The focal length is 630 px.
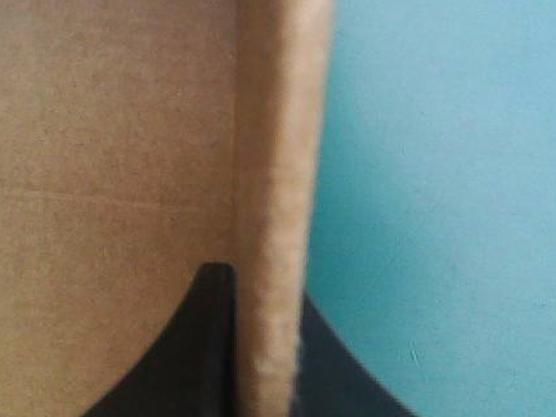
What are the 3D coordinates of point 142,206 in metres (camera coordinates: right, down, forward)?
(-0.036, 0.000, 0.167)

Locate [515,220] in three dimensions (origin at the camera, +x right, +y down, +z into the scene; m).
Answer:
(0.090, 0.004, 0.252)

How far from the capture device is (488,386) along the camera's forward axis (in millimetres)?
258

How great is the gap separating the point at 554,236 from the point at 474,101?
0.059 m

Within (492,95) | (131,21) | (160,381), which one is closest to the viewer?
(160,381)

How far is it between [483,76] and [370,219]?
7.1cm

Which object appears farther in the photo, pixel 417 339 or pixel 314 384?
pixel 417 339

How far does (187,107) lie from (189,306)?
71mm

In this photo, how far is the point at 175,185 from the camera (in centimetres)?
16.5

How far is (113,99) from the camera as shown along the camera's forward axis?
0.159m

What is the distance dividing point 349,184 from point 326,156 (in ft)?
0.048

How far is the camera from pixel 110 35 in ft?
0.508

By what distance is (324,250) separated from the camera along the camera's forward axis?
26.1 cm

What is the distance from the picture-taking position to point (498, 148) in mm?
251

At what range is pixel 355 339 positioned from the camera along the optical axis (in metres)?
0.262

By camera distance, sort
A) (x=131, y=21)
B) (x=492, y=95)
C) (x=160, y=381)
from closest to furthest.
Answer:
(x=160, y=381) → (x=131, y=21) → (x=492, y=95)

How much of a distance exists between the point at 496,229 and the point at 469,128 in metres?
0.040

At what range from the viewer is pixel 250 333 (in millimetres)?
83

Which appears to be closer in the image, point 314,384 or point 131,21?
point 314,384

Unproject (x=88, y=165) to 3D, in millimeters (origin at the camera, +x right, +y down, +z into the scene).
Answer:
(-50, -11, 165)

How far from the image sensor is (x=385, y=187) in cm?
25.7

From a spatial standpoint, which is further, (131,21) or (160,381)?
(131,21)

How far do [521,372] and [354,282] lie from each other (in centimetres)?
6.9
